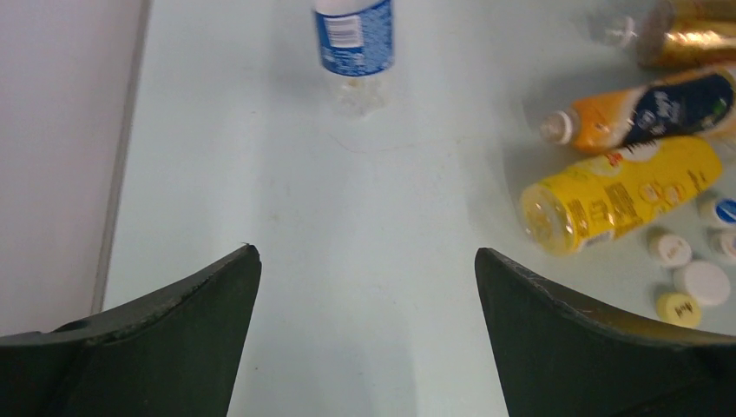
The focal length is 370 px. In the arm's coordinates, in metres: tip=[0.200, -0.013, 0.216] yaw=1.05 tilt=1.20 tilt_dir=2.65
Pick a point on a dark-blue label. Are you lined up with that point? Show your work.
Dark-blue label: pixel (680, 109)
Where the gripper would land if lowered straight down: (383, 299)
Error right in the image: about 0.274 m
Error up in the image: about 0.162 m
Image right, in the arm's axes = (cos(yaw), sin(yaw)) = (cos(1.05), sin(1.05)) = (0.498, 0.867)
Image up, in the arm's axes = (-sin(yaw), cos(yaw)) = (-0.867, 0.498)
Move = error right * image right + error up * image up = 0.274 * (0.498, 0.867) + 0.162 * (-0.867, 0.498) = (-0.004, 0.318) m
Goal = tip + move = (0.200, -0.013) + (-0.004, 0.318) = (0.196, 0.305) m
Length of the move = sqrt((-0.004)^2 + 0.318^2) = 0.318 m
Lined up (within 0.02 m)? 0.318 >= 0.02, so no
